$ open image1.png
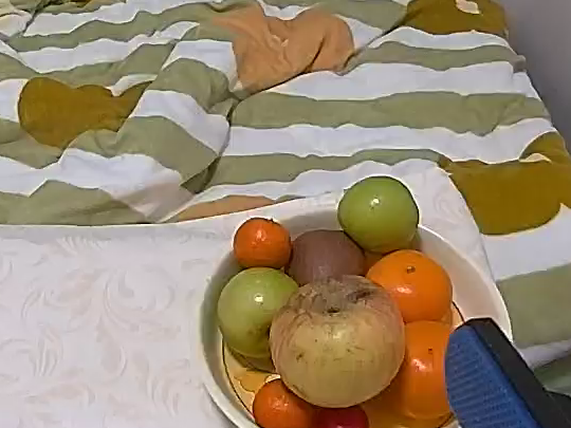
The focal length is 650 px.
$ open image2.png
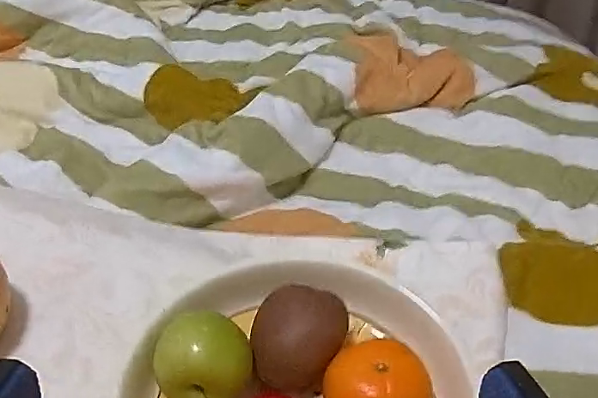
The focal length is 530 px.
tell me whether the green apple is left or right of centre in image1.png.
Right.
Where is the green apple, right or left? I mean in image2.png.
Left.
